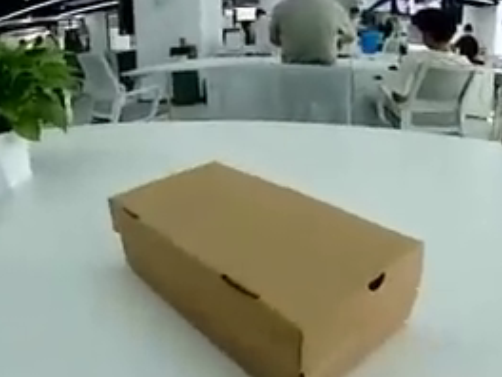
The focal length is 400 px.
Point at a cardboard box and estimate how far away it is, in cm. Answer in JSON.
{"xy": [295, 284], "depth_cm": 27.6}
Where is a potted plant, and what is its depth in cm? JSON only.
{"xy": [0, 94], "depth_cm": 63.6}
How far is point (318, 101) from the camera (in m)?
1.254
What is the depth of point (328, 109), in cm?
125.2
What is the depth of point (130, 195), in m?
0.435
